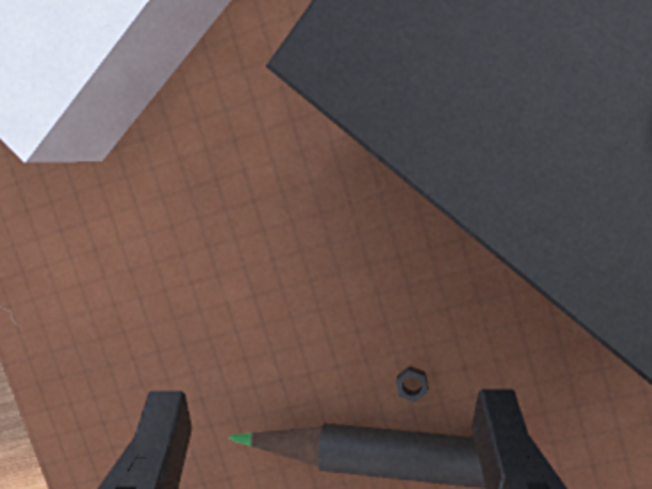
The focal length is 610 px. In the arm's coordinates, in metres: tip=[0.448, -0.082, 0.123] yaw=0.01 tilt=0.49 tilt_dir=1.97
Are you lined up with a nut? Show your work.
Nut: pixel (411, 394)
Where the gripper would land: (369, 333)
Offset right in the image: about 0.015 m
Offset up in the image: about -0.019 m
Image right, in the arm's axes = (cos(yaw), sin(yaw)) = (cos(0.01), sin(0.01)) = (1.000, 0.010)
Image up, in the arm's axes = (-sin(yaw), cos(yaw)) = (-0.010, 1.000)
Move = offset right * image right + offset up * image up = 0.015 * (1.000, 0.010) + (-0.019) * (-0.010, 1.000) = (0.015, -0.019) m
New position = tip + move = (0.448, -0.082) + (0.015, -0.019) = (0.463, -0.101) m
Length of the move = sqrt(0.015^2 + (-0.019)^2) = 0.024 m
Lined up (within 0.02 m)? 0.024 >= 0.02, so no
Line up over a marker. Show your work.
Marker: pixel (376, 452)
Where the gripper would land: (369, 333)
Offset right in the image: about 0.005 m
Offset up in the image: about -0.035 m
Image right, in the arm's axes = (cos(yaw), sin(yaw)) = (cos(0.01), sin(0.01)) = (1.000, 0.010)
Image up, in the arm's axes = (-sin(yaw), cos(yaw)) = (-0.010, 1.000)
Move = offset right * image right + offset up * image up = 0.005 * (1.000, 0.010) + (-0.035) * (-0.010, 1.000) = (0.005, -0.035) m
New position = tip + move = (0.448, -0.082) + (0.005, -0.035) = (0.453, -0.117) m
Length of the move = sqrt(0.005^2 + (-0.035)^2) = 0.035 m
Lined up to begin with (within 0.02 m)? 0.035 >= 0.02, so no
